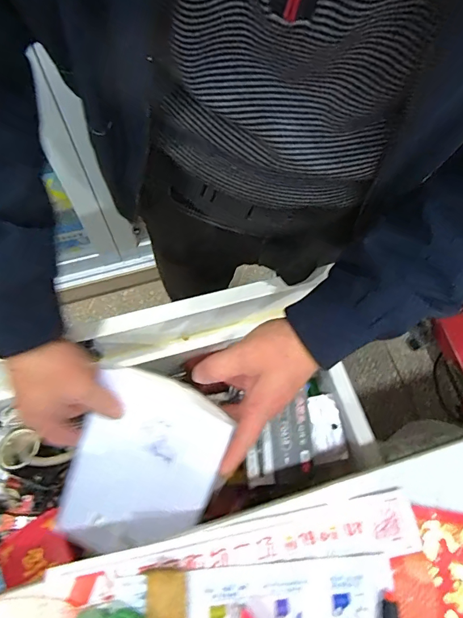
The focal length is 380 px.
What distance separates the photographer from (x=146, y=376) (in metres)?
0.381

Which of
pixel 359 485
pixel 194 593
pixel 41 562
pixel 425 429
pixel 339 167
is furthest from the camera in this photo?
pixel 425 429

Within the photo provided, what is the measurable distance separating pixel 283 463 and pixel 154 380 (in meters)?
0.180

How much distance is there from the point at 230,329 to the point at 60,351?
21.5 centimetres

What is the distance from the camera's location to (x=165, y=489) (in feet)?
1.218

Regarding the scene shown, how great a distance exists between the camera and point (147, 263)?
1223mm

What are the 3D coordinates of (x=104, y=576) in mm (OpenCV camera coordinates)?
(-94, 198, 283)

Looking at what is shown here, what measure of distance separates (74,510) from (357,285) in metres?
0.367

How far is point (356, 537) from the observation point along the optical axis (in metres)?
0.302

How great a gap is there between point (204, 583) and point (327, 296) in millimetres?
240

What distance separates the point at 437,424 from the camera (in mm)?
932

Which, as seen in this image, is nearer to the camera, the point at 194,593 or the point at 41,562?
the point at 194,593

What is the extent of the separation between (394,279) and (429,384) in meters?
1.057

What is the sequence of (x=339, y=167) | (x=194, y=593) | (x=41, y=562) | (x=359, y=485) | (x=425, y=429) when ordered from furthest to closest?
(x=425, y=429) → (x=41, y=562) → (x=359, y=485) → (x=194, y=593) → (x=339, y=167)

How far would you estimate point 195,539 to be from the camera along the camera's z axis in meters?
0.299

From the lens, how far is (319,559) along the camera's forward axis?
0.969 ft

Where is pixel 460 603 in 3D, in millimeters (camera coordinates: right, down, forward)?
(172, 222, 288)

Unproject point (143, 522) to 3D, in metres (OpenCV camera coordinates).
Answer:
(-0.087, 0.212, 0.380)

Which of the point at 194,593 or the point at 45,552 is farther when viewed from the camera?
the point at 45,552

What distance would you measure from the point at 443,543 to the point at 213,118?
1.192ft

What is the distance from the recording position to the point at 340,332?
29.8cm

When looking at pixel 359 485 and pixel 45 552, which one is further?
pixel 45 552

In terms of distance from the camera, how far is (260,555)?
0.295m
